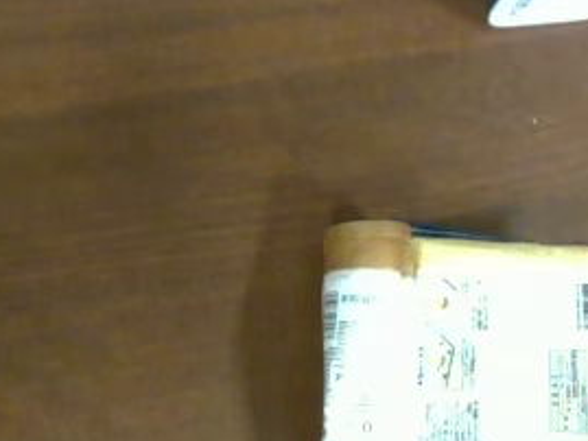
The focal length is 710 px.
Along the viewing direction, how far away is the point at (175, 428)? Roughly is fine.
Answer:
Approximately 15 in.
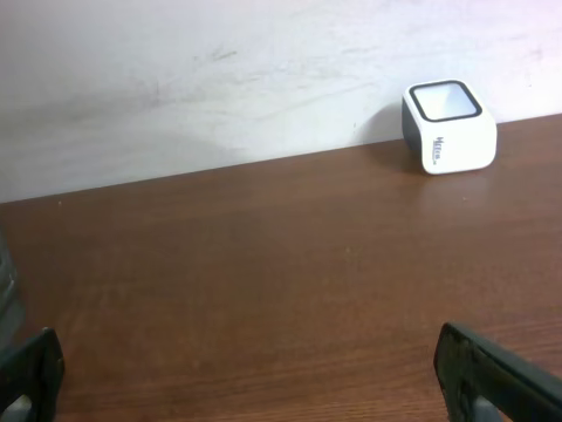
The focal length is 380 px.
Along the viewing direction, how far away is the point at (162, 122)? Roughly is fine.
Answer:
Approximately 24 in.
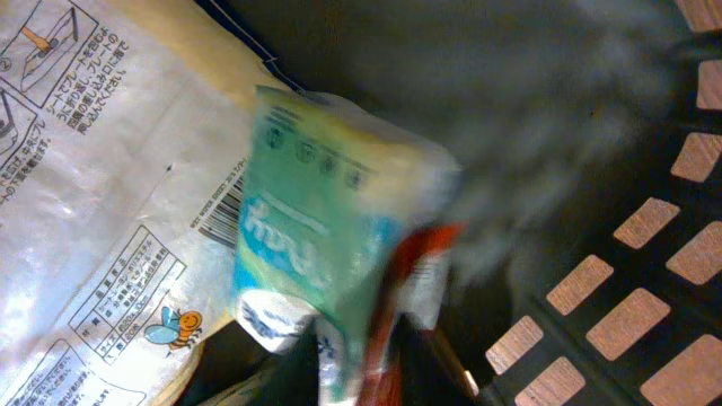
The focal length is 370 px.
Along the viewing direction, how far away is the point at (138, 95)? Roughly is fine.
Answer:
Approximately 4 in.
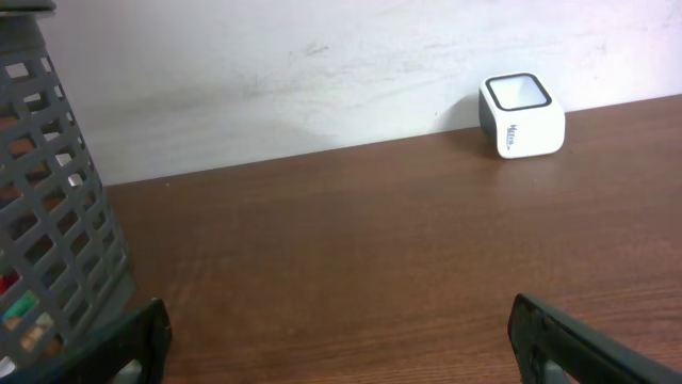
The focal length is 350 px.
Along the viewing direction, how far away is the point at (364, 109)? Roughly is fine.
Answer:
Approximately 24 in.
